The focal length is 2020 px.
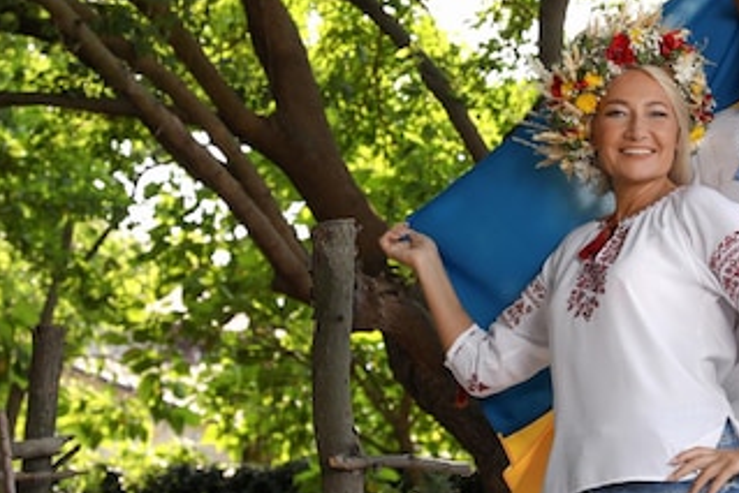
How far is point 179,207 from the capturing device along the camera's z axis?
389 inches

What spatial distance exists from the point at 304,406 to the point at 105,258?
2449 millimetres

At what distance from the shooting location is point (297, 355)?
32.7ft

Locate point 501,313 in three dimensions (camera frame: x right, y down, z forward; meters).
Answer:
(0.22, 0.11, 3.30)

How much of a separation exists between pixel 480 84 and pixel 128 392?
179 inches

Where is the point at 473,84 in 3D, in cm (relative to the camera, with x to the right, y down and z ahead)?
(51, -79, 983)

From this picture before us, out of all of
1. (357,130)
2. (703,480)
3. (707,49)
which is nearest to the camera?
(703,480)

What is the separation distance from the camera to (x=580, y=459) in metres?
2.77

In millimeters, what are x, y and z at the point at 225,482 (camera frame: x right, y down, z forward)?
(-750, 1237, 10682)

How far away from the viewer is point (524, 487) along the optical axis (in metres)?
3.38

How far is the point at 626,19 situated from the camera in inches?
121

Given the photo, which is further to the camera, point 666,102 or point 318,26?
point 318,26

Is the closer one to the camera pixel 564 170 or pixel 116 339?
pixel 564 170

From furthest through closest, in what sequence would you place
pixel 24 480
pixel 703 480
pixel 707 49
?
pixel 24 480
pixel 707 49
pixel 703 480

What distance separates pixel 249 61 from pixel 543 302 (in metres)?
6.20

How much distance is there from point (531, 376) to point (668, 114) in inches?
22.1

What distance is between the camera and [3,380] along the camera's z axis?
10280 mm

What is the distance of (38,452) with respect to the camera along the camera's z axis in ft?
13.0

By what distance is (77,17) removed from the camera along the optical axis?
18.5 feet

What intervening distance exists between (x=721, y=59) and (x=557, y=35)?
405 cm

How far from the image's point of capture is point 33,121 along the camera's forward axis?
11210mm

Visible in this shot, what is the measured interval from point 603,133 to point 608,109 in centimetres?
4
